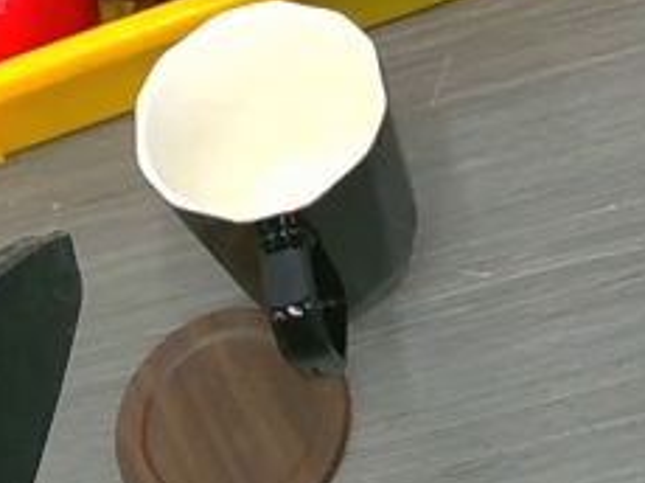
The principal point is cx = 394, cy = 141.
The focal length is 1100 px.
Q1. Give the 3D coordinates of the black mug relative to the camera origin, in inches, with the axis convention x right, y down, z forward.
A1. (-1.6, 0.0, 14.3)

